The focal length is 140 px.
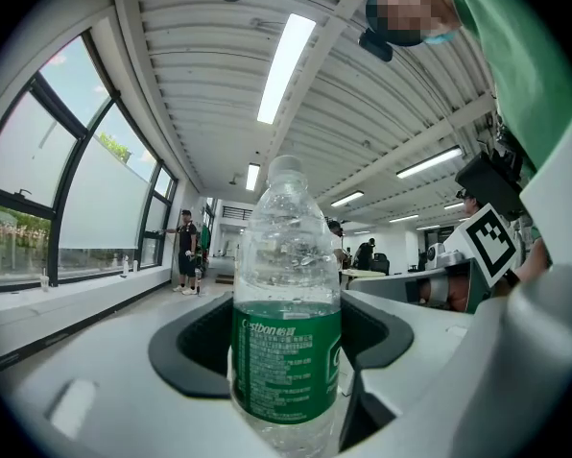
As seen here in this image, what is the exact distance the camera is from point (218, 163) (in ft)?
9.640

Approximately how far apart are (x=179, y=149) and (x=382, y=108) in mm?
3393

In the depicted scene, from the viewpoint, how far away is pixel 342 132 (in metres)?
1.882

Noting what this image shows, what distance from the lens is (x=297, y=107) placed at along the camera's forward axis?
135.8 cm

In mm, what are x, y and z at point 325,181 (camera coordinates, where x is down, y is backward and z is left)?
(-1191, -3504, -1014)

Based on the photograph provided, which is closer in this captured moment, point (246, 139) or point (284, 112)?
point (284, 112)

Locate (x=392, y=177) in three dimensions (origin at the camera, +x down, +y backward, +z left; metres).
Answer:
(-1.193, -2.844, -2.487)

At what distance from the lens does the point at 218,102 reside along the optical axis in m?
1.419

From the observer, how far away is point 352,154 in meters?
2.333

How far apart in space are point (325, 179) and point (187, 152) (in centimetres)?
319.2

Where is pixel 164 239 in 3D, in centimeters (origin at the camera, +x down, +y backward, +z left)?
(27.3, -281.5, 285.2)

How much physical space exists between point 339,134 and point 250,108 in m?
1.373

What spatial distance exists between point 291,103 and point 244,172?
7.291ft

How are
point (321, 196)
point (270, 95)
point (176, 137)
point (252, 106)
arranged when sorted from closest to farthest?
point (270, 95), point (252, 106), point (176, 137), point (321, 196)

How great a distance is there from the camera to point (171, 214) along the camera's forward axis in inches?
115.27

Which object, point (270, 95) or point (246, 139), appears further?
point (246, 139)

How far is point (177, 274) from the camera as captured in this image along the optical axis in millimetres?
2810

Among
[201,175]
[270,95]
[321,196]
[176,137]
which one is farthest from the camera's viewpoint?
[321,196]

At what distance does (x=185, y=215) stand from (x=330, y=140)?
120.42 inches

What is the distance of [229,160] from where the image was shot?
2823mm

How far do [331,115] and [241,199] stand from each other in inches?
147.22

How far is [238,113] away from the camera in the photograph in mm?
1638

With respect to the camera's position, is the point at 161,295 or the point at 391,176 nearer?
the point at 161,295
